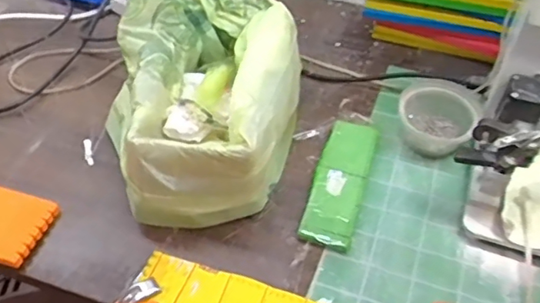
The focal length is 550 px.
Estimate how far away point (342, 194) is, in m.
0.643
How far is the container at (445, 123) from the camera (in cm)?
68.8
